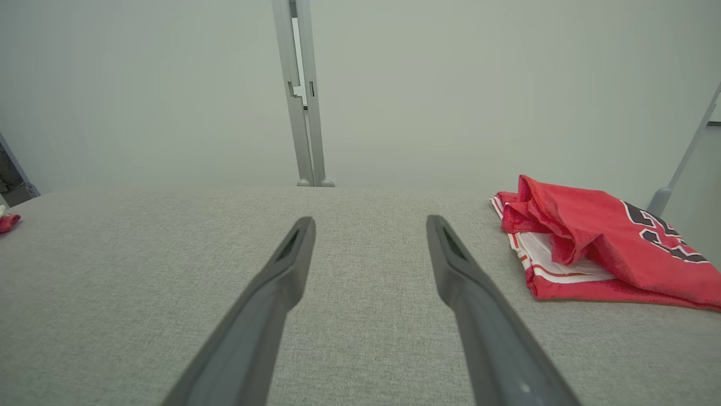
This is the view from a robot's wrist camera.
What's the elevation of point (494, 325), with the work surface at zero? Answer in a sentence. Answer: Its height is 143 mm.
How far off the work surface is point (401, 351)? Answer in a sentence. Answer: Its height is 0 mm.
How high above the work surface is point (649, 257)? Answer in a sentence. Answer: It's 17 mm up.
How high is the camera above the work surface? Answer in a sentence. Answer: It's 201 mm up.
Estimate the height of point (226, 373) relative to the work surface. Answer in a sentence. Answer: Its height is 145 mm.
